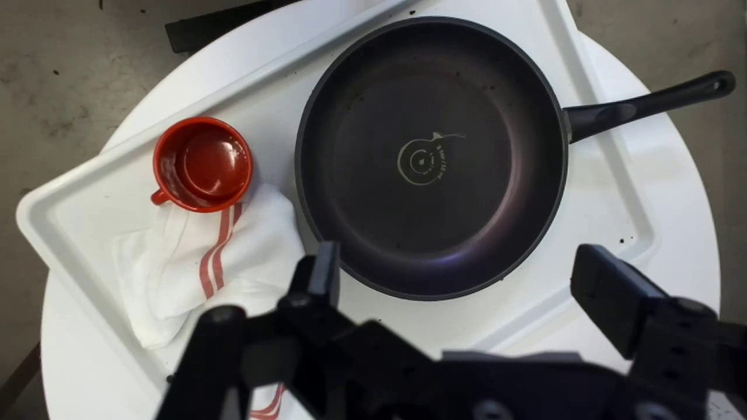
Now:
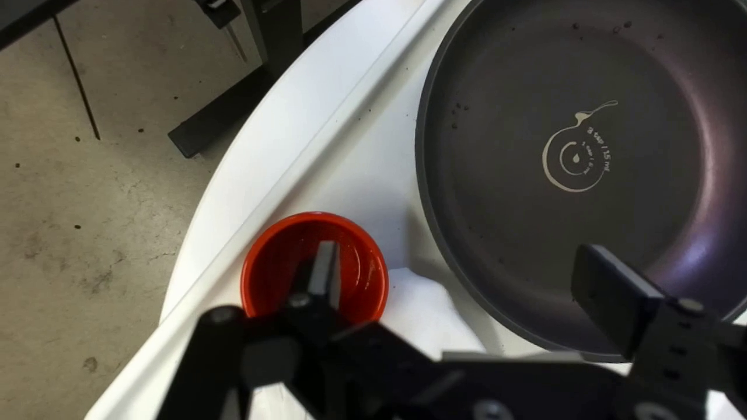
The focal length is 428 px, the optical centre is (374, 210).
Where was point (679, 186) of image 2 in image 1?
[485, 208]
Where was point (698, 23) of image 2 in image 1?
[530, 104]
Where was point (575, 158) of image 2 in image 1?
[421, 162]
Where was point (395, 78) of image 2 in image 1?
[320, 58]
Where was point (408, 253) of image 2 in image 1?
[285, 179]
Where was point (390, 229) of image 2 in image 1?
[279, 159]
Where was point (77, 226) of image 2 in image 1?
[55, 72]
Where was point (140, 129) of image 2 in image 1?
[142, 10]
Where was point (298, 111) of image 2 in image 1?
[245, 53]
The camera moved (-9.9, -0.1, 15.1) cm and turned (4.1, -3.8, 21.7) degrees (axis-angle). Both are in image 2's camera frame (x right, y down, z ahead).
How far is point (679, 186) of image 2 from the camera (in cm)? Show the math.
Same point in image 1: (485, 208)
Lens distortion: small
Without the rotation = (485, 208) rotated by (-4.1, 3.8, -21.7) degrees = (512, 191)
Parallax in x = 512 - 679 = -167 px
Pixels from centre = 512 - 374 = 138 px
Depth = (focal length · move right - pixels from centre · move ahead) / parallax = (428 · (-9.9) - 138 · 15.1) / (-167) = (-4237.2 - 2083.8) / (-167) = -6321 / (-167) = 37.9 cm
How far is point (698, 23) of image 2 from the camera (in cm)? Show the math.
Same point in image 1: (530, 104)
Lens distortion: small
Without the rotation = (530, 104) rotated by (-4.1, 3.8, -21.7) degrees = (514, 78)
Parallax in x = 514 - 698 = -184 px
Pixels from centre = 514 - 374 = 140 px
Depth = (focal length · move right - pixels from centre · move ahead) / parallax = (428 · (-9.9) - 140 · 15.1) / (-184) = (-4237.2 - 2114) / (-184) = -6351.2 / (-184) = 34.5 cm
